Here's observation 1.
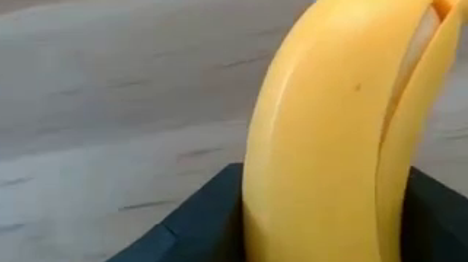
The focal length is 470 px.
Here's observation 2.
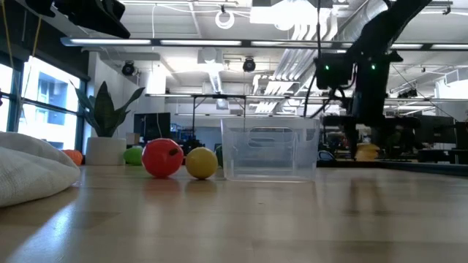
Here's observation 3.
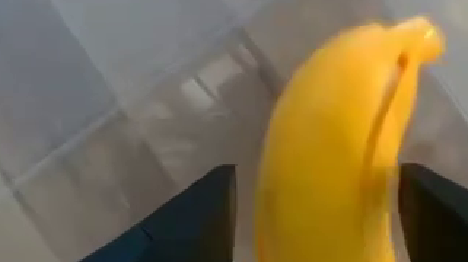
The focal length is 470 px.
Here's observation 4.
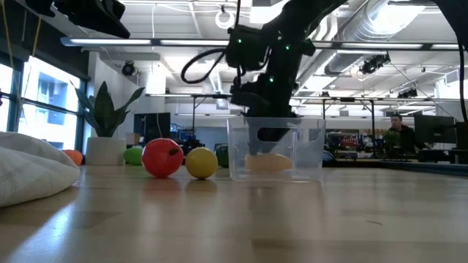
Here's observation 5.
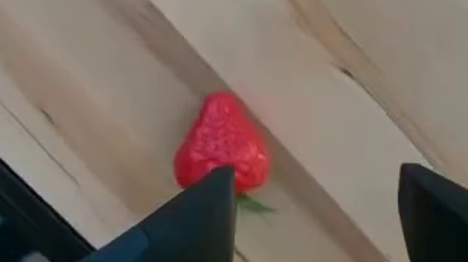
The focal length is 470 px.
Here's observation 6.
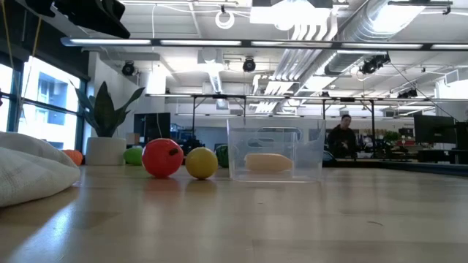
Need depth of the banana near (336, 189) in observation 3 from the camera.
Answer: ~10.6 cm.
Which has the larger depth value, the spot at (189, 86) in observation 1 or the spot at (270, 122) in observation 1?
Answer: The spot at (189, 86) in observation 1.
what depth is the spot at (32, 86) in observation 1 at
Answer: ~15.5 cm.
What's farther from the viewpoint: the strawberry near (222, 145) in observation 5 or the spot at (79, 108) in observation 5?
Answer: The spot at (79, 108) in observation 5.
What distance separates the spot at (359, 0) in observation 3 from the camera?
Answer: ~13.8 cm.
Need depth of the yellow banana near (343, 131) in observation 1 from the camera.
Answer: ~8.0 cm.
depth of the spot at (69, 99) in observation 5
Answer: ~18.8 cm.
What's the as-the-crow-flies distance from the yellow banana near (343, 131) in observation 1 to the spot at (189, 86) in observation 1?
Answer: ~7.7 cm.
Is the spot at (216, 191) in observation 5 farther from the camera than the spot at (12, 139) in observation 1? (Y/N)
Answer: N.
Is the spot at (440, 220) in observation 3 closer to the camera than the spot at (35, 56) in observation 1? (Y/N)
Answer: Y.
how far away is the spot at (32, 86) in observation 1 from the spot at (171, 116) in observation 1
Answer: ~4.5 cm.
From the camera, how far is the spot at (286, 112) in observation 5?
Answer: ~17.2 cm.
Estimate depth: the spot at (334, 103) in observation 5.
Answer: ~16.6 cm.
